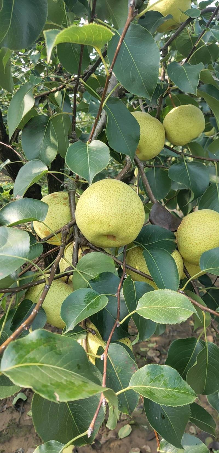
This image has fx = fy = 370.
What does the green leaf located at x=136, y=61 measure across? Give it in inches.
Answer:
2.4
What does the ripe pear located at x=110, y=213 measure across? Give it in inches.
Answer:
3.6
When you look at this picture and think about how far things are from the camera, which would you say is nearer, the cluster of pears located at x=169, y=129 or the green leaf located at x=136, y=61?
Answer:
green leaf
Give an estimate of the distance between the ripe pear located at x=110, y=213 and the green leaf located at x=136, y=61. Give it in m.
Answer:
0.214
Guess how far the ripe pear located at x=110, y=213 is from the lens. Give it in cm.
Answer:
48.1
